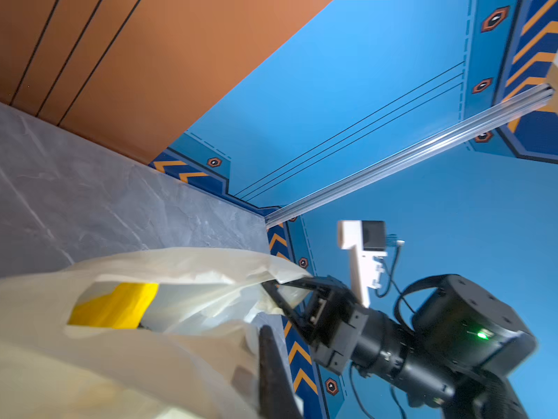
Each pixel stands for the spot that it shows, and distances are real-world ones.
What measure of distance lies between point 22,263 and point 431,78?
893 millimetres

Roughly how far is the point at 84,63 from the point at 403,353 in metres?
0.610

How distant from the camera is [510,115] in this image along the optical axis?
0.716 metres

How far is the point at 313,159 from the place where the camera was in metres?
0.782

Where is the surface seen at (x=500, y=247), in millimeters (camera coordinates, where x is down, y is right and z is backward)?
(94, 589, -684)

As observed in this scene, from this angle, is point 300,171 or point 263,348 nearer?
point 263,348

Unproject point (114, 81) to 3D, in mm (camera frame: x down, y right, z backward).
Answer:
(-228, -313, -418)

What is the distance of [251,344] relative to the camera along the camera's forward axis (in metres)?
0.081

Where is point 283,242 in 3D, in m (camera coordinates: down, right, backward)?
(0.135, 0.014, -1.051)

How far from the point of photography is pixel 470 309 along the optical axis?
21.5 cm

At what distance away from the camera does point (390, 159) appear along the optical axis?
0.861 m

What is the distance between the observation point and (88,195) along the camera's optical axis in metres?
0.455

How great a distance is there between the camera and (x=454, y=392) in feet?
0.802

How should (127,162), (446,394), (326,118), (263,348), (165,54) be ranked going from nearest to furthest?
(263,348), (446,394), (165,54), (127,162), (326,118)

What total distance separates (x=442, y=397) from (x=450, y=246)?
60.8 cm

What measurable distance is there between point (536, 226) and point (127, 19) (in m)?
0.997

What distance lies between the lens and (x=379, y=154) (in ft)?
2.765

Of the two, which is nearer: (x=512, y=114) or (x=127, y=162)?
(x=127, y=162)

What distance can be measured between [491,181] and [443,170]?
115 millimetres

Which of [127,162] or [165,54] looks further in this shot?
[127,162]

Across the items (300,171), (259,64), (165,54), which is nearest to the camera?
(165,54)

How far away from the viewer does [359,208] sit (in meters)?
0.911

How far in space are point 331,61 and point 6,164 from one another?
62.6 cm
